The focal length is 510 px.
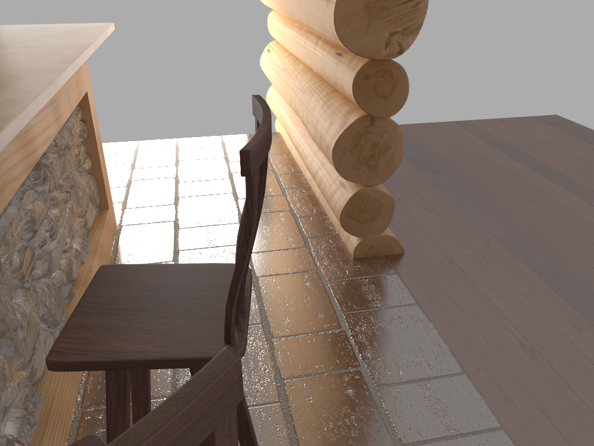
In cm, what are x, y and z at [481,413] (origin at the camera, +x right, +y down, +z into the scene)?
(73, 76, 205)

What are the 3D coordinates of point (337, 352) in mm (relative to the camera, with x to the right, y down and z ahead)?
(185, 596, 2364)

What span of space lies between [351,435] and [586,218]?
2.58 meters

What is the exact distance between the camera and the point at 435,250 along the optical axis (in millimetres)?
3195

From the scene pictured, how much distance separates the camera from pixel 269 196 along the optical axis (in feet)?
12.9

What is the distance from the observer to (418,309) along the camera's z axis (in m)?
2.65

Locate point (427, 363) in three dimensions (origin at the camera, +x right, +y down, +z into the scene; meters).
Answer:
(0.59, 0.63, 2.30)

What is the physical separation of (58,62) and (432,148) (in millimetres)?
3653

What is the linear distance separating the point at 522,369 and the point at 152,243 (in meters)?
2.23

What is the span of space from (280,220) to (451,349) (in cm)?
156

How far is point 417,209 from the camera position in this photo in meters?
3.71

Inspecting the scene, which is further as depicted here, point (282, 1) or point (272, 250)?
point (282, 1)

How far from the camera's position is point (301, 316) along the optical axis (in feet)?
8.55

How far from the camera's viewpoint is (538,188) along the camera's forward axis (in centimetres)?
405

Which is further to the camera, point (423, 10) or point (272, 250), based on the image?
point (272, 250)

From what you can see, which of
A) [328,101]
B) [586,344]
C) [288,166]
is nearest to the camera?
[586,344]

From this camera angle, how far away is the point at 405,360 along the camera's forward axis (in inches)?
91.3

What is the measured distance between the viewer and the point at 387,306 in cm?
267

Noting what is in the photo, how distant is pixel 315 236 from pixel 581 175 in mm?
2494

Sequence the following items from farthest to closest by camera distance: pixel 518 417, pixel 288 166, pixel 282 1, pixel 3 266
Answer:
pixel 288 166, pixel 282 1, pixel 518 417, pixel 3 266

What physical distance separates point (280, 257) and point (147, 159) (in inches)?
83.4

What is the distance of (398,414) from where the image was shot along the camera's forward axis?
6.71ft
